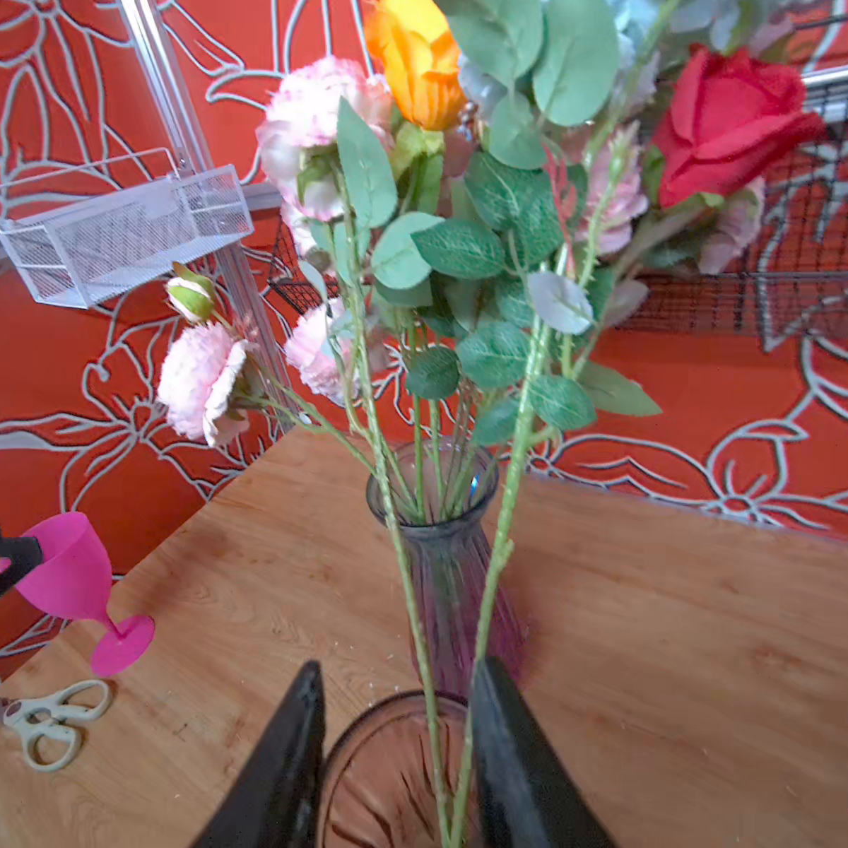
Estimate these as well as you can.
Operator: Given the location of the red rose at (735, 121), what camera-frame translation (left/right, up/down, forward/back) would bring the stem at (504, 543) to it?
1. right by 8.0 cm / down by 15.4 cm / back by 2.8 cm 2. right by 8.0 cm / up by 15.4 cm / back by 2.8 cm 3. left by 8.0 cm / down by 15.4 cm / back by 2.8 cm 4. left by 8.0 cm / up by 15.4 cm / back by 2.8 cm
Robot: 2. right by 8.0 cm / up by 15.4 cm / back by 2.8 cm
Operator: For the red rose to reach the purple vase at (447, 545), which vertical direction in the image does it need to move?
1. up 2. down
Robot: 2. down
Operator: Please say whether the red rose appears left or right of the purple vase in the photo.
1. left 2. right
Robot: 2. right
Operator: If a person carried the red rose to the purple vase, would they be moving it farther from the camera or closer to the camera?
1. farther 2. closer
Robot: 1. farther
